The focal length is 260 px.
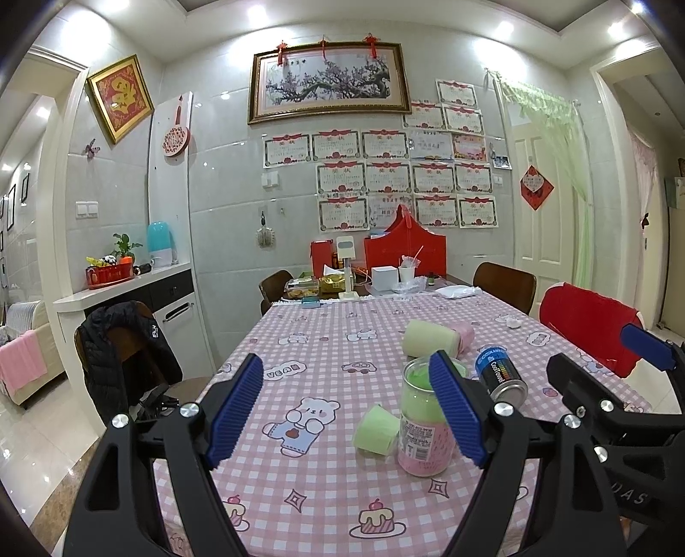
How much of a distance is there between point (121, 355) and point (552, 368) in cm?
115.5

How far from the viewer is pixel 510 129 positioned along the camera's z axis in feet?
4.214

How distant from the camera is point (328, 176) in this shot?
54.66 inches

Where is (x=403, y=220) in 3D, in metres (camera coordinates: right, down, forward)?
(0.287, -0.324, 1.243)

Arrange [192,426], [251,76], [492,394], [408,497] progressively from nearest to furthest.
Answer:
1. [192,426]
2. [408,497]
3. [492,394]
4. [251,76]

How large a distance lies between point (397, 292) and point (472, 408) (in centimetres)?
95.3

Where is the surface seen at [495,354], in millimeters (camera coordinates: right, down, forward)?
(250, 112, 376)

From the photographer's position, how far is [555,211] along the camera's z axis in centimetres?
173.6

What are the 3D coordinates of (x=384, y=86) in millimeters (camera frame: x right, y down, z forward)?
(242, -1196, 1242)

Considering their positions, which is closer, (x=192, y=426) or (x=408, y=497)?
(x=192, y=426)

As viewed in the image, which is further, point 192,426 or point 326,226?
point 326,226

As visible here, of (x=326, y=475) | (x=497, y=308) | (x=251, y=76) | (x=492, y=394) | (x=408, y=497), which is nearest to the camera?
(x=408, y=497)

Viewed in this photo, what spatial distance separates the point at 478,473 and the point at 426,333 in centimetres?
29.7

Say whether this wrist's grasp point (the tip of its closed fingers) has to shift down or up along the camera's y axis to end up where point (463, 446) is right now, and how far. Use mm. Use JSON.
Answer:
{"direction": "down", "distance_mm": 20}

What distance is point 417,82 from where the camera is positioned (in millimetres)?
1243

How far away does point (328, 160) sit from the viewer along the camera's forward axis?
4.486 feet

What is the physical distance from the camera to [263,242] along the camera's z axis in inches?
57.62

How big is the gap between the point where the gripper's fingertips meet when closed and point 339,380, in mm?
366

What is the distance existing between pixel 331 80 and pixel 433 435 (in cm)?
171.9

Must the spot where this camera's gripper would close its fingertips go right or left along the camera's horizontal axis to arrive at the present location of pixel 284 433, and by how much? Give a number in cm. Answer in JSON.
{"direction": "left", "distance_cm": 8.6}

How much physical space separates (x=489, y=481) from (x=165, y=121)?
209.0 centimetres

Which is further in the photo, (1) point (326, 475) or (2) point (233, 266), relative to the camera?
(2) point (233, 266)

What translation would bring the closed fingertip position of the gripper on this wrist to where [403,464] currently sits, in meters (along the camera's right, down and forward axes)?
(0.069, 0.172, 0.122)

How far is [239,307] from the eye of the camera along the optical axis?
5.076 feet

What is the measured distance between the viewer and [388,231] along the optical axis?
1.399 m

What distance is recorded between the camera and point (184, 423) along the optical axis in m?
0.064

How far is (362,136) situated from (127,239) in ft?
4.698
